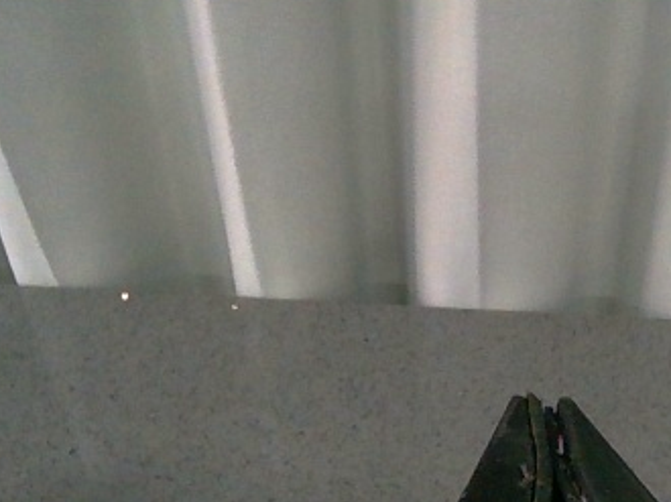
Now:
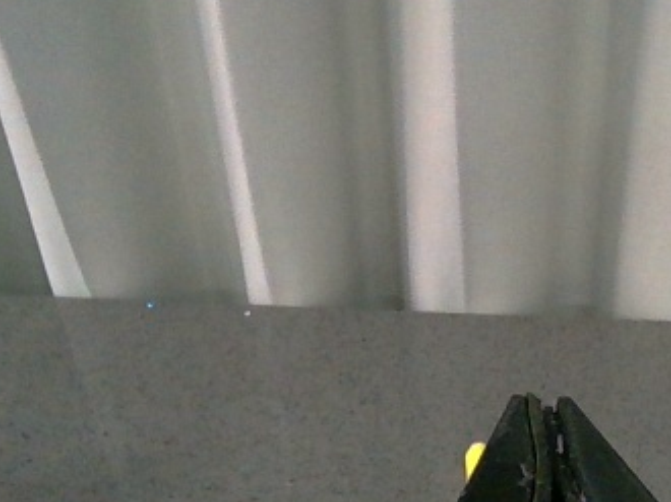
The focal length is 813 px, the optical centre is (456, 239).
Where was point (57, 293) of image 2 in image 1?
[21, 282]
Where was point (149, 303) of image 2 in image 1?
[124, 295]
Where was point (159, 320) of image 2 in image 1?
[135, 315]
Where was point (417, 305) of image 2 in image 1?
[425, 300]
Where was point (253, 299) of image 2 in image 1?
[240, 290]
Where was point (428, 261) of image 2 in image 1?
[438, 252]
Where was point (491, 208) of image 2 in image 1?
[511, 194]
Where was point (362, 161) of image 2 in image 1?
[365, 138]
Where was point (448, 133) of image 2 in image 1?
[466, 109]
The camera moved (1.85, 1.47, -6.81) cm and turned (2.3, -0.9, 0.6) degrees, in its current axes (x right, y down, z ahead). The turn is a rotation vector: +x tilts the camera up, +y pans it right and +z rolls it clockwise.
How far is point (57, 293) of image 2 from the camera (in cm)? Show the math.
Match in image 1: (21, 282)
Lens distortion: small
With the camera's turn undone = (21, 282) rotated by (-2.3, 0.9, -0.6) degrees = (37, 319)
Disparity in y = 319 - 293 = 26 px
Pixels from centre = 319 - 239 = 80 px
Depth = (focal length * move down - pixels from centre * move ahead) / disparity = (813 * 1.47 - 80 * (-6.81)) / 26 = (1195.11 - (-544.8)) / 26 = 1739.91 / 26 = 66.9 cm
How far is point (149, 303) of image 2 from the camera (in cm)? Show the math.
Match in image 1: (124, 295)
Lens distortion: small
With the camera's turn undone = (124, 295) rotated by (-2.3, 0.9, -0.6) degrees = (138, 331)
Disparity in y = 331 - 303 = 28 px
Pixels from centre = 331 - 239 = 92 px
Depth = (focal length * move down - pixels from centre * move ahead) / disparity = (813 * 1.47 - 92 * (-6.81)) / 28 = (1195.11 - (-626.52)) / 28 = 1821.63 / 28 = 65.1 cm
